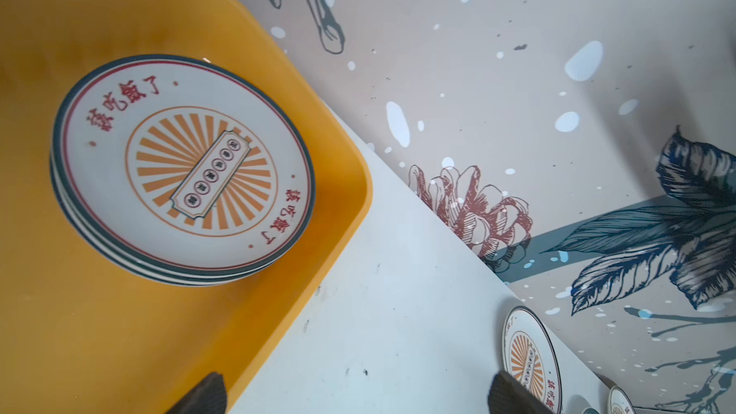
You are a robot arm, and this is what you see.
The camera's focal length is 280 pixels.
Hey, is the yellow plastic bin located at x=28, y=328 within 99 mm of your fingertips right now?
No

